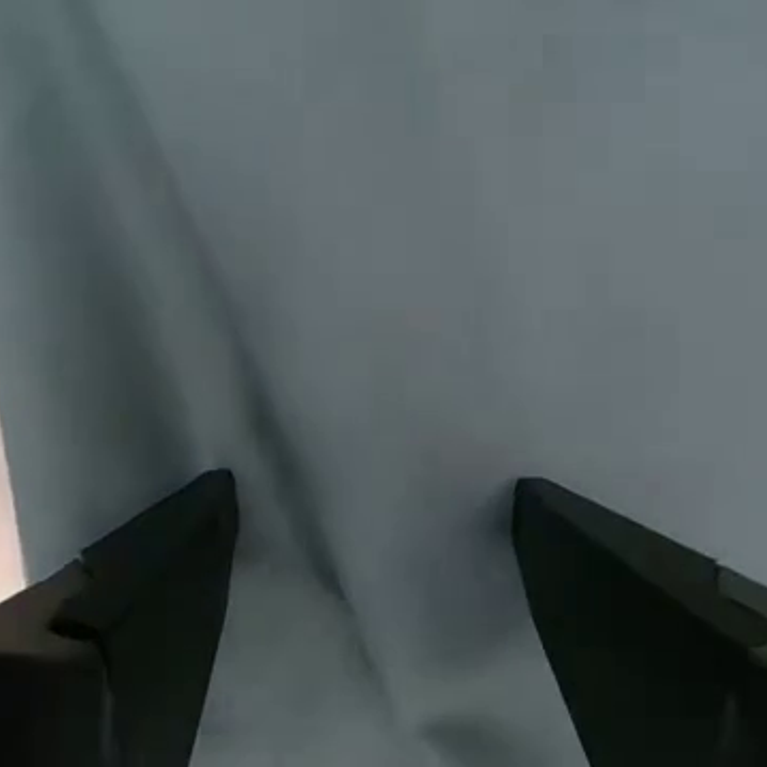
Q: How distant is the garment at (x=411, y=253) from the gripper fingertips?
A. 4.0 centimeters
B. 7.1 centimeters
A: A
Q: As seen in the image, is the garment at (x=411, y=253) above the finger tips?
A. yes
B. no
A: A
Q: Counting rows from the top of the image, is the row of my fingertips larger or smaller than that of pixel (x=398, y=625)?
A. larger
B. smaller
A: B
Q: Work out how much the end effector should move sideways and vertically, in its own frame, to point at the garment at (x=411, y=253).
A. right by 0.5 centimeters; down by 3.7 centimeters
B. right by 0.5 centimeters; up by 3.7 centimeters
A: B
